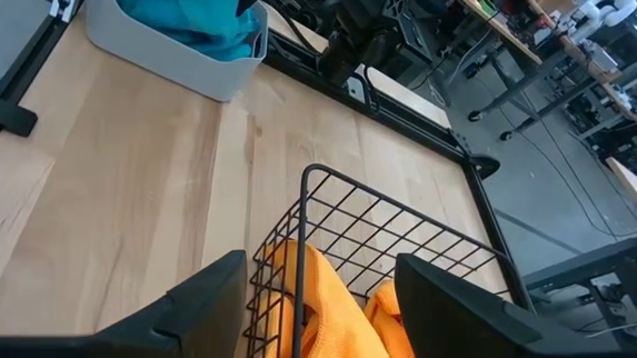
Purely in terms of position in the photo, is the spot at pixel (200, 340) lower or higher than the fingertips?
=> lower
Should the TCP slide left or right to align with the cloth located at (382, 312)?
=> right
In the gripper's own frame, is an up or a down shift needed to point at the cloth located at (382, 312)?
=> down
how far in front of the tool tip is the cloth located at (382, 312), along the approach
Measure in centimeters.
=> 19.8 cm
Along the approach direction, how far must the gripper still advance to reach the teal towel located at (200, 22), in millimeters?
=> 332 mm
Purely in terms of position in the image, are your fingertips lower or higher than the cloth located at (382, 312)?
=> higher
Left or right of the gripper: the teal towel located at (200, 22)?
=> left
